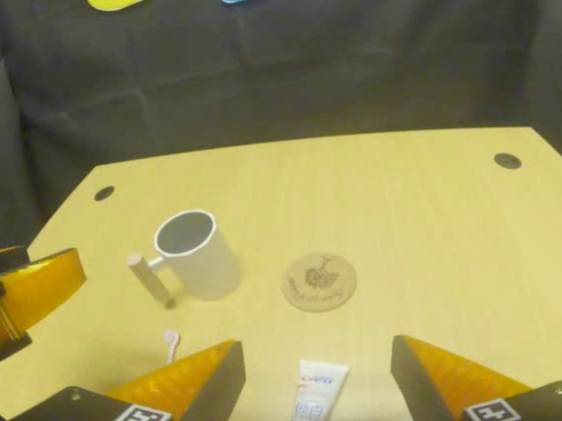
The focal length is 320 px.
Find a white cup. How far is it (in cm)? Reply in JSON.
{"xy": [203, 249], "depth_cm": 32.4}
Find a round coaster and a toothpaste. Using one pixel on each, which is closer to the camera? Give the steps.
Round coaster: pixel (318, 284), depth ≈ 37.7 cm
Toothpaste: pixel (322, 376), depth ≈ 27.9 cm
Comparison: 27.9 < 37.7
Answer: toothpaste
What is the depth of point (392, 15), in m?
0.515
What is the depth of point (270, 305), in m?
0.365
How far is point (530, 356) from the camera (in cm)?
24.9
